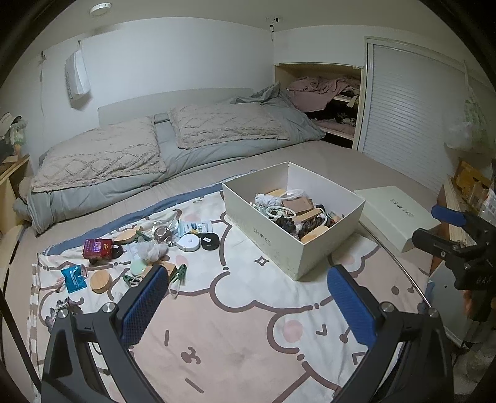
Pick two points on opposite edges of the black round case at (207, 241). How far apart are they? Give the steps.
True span ≈ 4.9 cm
Opposite edges: (200, 243), (219, 239)
Apparent span = √((219 - 200)² + (243 - 239)²) = 19 px
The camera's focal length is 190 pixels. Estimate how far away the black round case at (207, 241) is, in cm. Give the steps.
Distance = focal length · true span / apparent span = 190 · 4.9 / 19 = 49.0 cm
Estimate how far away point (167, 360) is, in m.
0.235
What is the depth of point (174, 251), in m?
0.461
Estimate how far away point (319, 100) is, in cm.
114.3
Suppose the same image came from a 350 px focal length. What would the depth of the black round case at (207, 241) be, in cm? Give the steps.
Distance = focal length · true span / apparent span = 350 · 4.9 / 19 = 90.3 cm
